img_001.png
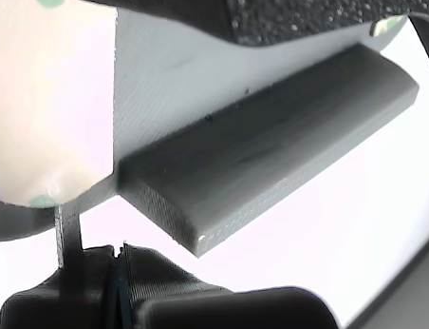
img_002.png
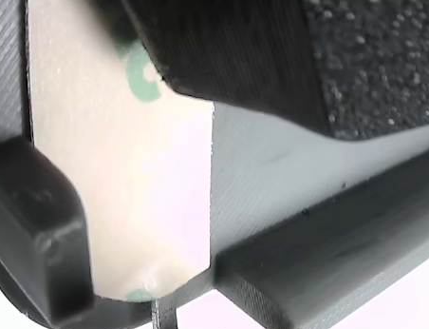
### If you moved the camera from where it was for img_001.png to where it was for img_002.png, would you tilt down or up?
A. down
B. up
B

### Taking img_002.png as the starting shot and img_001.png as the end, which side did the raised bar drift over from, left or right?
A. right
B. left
A

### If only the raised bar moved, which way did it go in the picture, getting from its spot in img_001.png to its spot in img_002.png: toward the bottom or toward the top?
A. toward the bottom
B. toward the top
A

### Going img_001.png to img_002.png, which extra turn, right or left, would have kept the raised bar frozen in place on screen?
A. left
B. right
B

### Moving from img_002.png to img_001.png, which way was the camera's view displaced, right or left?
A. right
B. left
A

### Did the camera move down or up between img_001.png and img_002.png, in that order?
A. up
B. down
A

